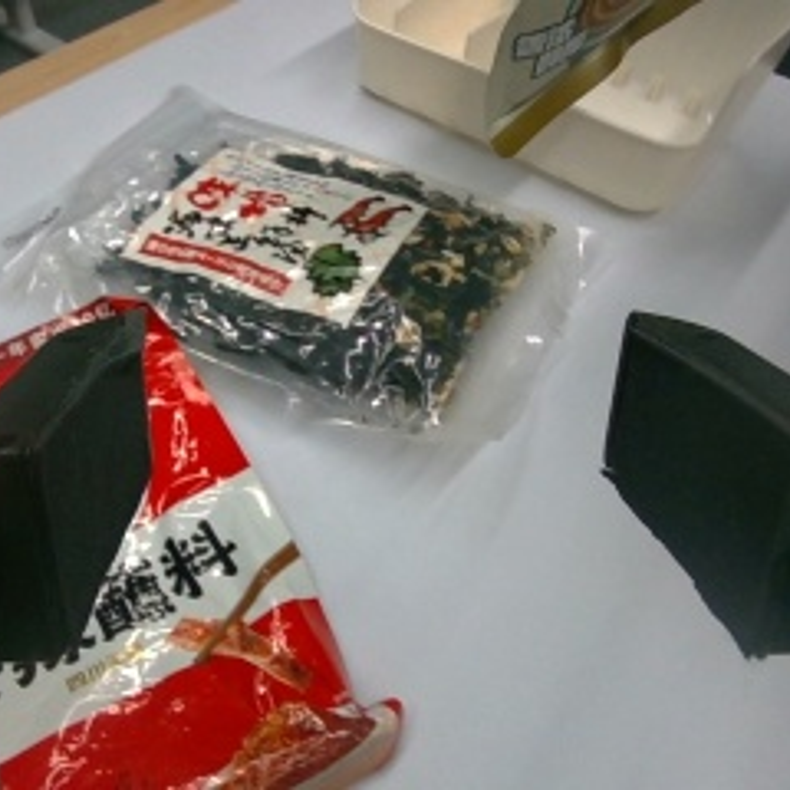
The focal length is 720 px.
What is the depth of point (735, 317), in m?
0.360
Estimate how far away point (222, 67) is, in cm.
47.9
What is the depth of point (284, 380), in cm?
29.9
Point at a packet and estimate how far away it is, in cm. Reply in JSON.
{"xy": [327, 271], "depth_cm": 32.2}
